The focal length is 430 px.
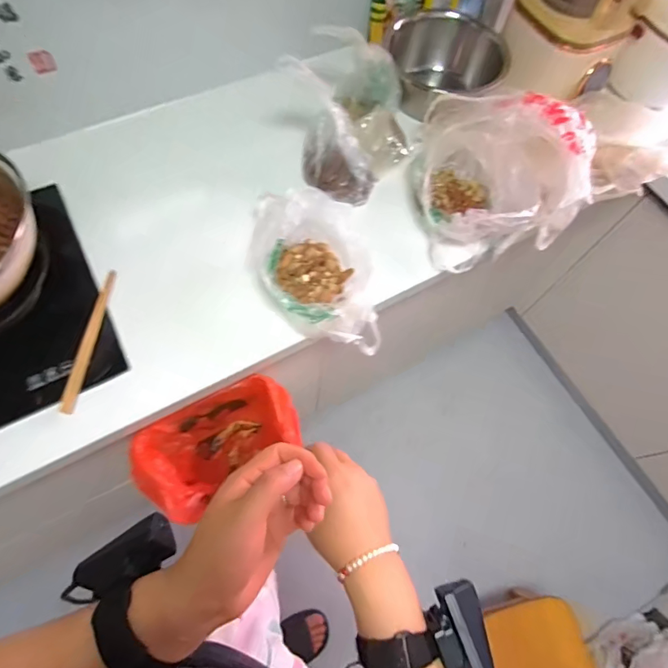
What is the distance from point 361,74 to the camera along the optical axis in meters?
0.86

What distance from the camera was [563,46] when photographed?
2.808ft

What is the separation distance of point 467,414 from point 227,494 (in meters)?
1.81

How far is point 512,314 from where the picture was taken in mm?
1679

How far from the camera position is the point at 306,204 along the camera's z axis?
67.9 cm

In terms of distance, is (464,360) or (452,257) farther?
(464,360)

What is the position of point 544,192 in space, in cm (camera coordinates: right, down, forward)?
(38.1, -25.6, 78.1)

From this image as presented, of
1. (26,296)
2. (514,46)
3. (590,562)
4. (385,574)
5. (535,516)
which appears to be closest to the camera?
(385,574)

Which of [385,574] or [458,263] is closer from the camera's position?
[385,574]

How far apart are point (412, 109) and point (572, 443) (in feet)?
4.65

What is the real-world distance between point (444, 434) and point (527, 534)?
51.2 cm

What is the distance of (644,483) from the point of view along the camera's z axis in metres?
1.46

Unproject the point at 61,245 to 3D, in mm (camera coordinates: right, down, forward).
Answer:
(-446, -144, 703)

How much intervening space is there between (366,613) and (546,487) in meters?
1.68

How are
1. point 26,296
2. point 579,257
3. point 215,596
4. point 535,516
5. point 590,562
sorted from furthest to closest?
point 535,516 → point 590,562 → point 579,257 → point 26,296 → point 215,596

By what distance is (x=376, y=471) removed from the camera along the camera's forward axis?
2.11 meters

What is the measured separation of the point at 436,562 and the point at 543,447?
700mm

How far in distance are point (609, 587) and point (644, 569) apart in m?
0.15

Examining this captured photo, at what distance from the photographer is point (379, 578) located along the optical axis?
35.6 cm

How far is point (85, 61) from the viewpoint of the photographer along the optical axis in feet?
2.60

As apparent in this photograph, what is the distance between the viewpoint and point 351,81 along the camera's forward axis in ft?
2.88

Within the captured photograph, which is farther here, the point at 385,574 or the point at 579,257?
the point at 579,257

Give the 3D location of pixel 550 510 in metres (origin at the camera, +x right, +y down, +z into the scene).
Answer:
(0.871, 0.710, 1.727)
